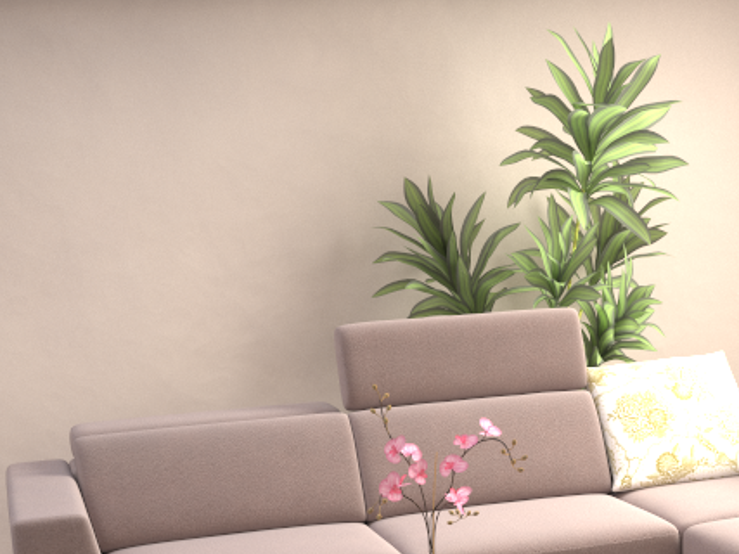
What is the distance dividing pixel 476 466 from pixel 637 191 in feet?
4.92

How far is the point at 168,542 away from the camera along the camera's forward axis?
4506 mm

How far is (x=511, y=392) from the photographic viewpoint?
4.94 m

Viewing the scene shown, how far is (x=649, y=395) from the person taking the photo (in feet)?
16.2

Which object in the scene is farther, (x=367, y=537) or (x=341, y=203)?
(x=341, y=203)

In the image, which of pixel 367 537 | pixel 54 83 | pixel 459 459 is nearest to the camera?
pixel 459 459

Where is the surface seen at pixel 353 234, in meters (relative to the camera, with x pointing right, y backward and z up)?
(-0.05, -5.78, 0.14)

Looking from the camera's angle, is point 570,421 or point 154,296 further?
point 154,296

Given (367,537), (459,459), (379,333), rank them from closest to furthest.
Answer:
(459,459) → (367,537) → (379,333)

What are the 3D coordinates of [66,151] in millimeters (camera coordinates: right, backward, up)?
(-999, -5553, 396)

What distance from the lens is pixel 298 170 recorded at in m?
5.73

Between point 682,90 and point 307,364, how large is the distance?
1.76 meters

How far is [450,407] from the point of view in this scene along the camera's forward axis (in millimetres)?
4852

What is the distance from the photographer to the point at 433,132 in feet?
19.1

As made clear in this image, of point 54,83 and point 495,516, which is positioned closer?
point 495,516

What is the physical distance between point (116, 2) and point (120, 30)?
0.09 metres

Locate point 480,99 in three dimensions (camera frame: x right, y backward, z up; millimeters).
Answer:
(408, -5863, 626)

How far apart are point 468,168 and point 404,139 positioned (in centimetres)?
26

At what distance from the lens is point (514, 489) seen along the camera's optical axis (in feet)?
15.6

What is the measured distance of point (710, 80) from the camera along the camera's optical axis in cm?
606

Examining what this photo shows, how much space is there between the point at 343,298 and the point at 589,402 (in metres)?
1.18

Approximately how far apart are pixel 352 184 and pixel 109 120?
85 cm

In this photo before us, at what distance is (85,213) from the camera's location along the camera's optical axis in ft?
18.3
